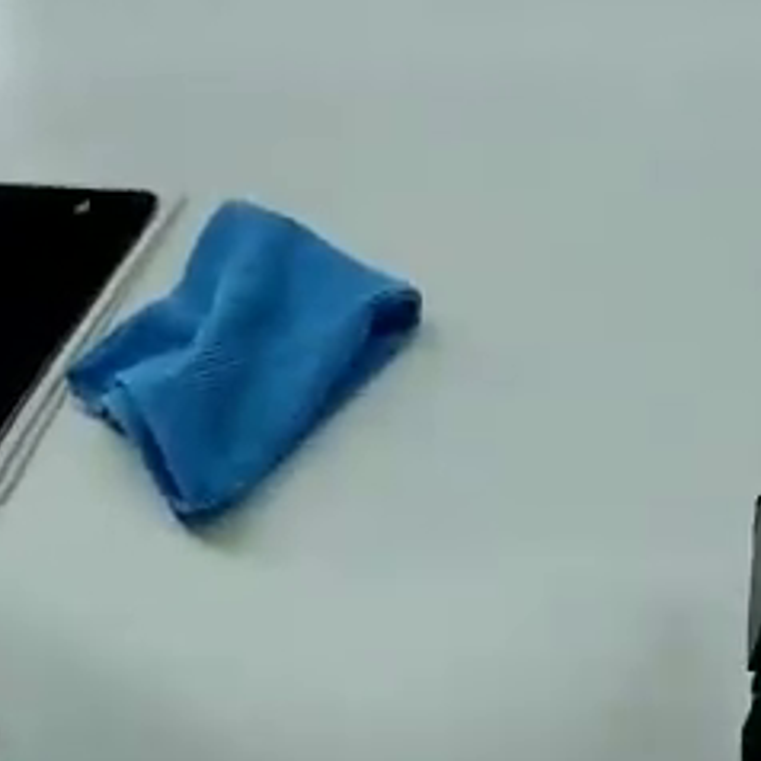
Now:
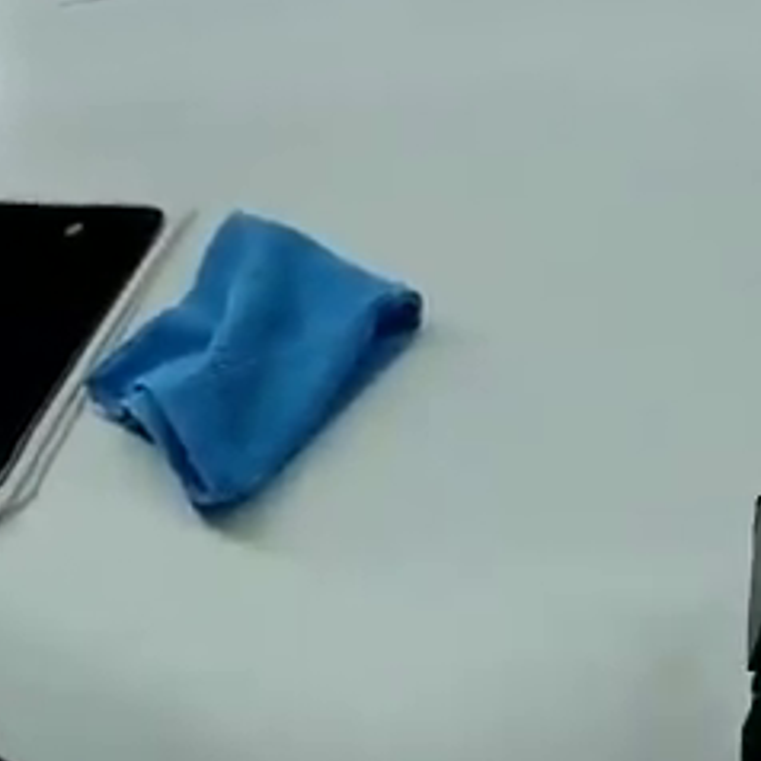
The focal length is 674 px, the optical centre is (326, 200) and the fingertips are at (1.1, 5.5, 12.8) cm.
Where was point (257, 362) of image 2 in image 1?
[244, 361]
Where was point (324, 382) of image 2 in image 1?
[315, 382]
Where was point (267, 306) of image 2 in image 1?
[257, 301]
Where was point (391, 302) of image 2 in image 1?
[389, 299]
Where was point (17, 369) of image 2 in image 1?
[6, 354]
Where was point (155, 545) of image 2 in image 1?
[135, 549]
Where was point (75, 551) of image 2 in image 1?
[54, 550]
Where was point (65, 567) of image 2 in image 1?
[44, 566]
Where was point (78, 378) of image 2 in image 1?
[61, 368]
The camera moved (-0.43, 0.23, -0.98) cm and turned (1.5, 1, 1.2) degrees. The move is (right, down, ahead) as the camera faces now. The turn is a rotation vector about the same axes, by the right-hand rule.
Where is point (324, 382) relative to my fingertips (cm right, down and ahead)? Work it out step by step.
Match in image 1: (315, 382)
Lens distortion: small
Corrected for the turn = (315, 382) rotated by (-1.5, -1, -1.2) degrees = (307, 401)
Shift in y = 401 − 382 = 19 px
Pixels from centre = 401 − 200 = 201 px
Depth = (focal length × move down − pixels from centre × move ahead) / shift = (674 × 0.23 − 201 × (-0.98)) / 19 = (155.02 − (-196.98)) / 19 = 352 / 19 = 18.5 cm
Right of the camera = (x − centre x) × depth / focal length = (324 − 326) × 18.5 / 674 = -0.1 cm
Down from the camera = (y − centre y) × depth / focal length = (382 − 200) × 18.5 / 674 = 5.0 cm
Offset = (right, down, depth) − fingertips = (-0.1, 5.0, 18.5) − (1.1, 5.5, 12.8) = (-1.2, -0.5, 5.7) cm
Between the fingers? no
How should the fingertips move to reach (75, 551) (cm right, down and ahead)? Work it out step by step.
Match in image 1: (54, 550)
Lens distortion: too large to triangulate
Depth ≈ 17.2 cm
Right of the camera ≈ -7.5 cm
Down from the camera ≈ 10.5 cm
Offset = (right, down, depth) − fingertips = (-7.5, 10.5, 17.2) − (1.1, 5.5, 12.8) = (-8.6, 5.0, 4.4) cm
Between the fingers? no
